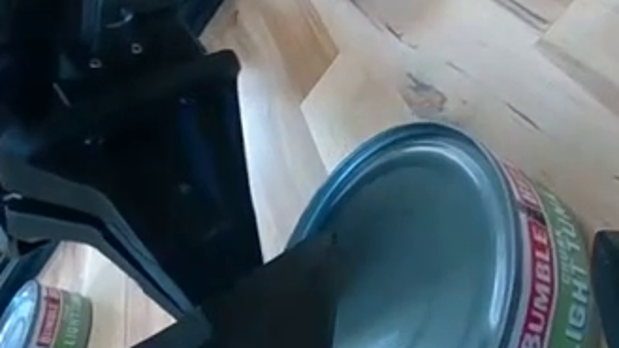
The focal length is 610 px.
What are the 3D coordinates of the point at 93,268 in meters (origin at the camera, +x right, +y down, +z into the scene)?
(-0.142, 0.063, 0.444)

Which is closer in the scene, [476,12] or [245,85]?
[476,12]

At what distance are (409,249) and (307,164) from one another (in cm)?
12.7

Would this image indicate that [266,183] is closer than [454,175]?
No

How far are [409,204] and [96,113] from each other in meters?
0.076

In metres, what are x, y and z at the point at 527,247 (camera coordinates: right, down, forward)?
(0.043, 0.015, 0.115)

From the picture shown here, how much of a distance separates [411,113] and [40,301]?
28.1 centimetres

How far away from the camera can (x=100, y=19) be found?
0.136 m

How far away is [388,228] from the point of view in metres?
0.145

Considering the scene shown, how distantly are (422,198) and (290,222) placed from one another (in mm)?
120

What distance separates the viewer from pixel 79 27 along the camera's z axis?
13.5 centimetres

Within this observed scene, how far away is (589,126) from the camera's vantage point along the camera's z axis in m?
0.147

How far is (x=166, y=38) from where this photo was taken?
0.162 m

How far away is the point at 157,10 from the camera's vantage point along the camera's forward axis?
157mm

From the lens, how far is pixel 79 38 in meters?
0.142

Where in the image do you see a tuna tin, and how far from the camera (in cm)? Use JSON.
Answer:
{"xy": [433, 311], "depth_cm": 12.4}

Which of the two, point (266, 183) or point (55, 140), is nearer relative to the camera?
point (55, 140)

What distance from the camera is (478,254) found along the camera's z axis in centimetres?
11.9
